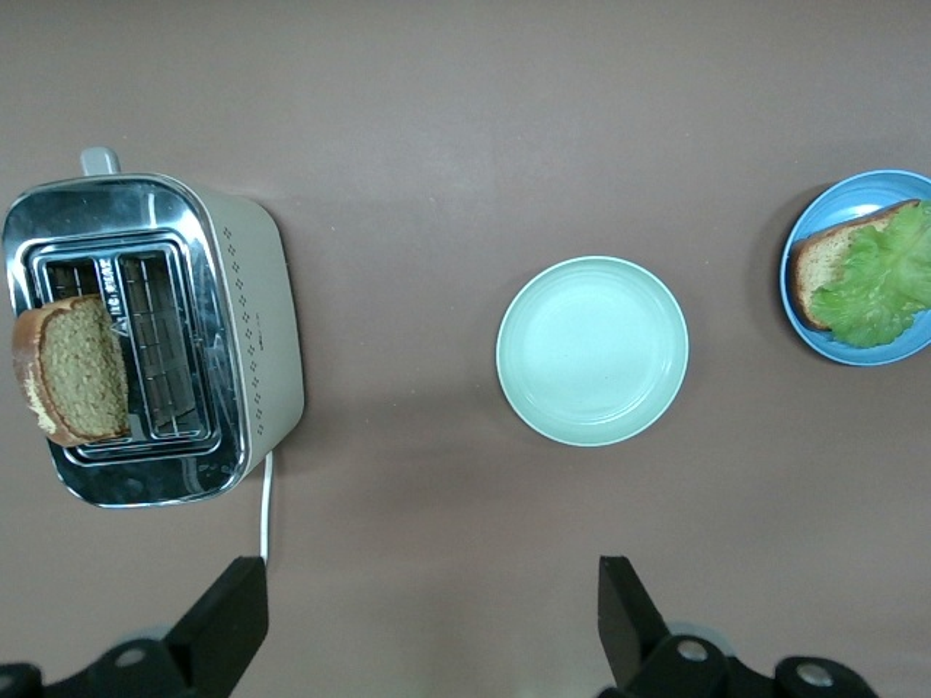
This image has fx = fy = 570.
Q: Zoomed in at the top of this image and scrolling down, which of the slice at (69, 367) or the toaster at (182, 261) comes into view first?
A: the toaster
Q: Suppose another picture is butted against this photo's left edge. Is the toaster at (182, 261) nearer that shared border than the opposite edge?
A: yes
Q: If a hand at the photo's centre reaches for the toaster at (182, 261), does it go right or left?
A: left
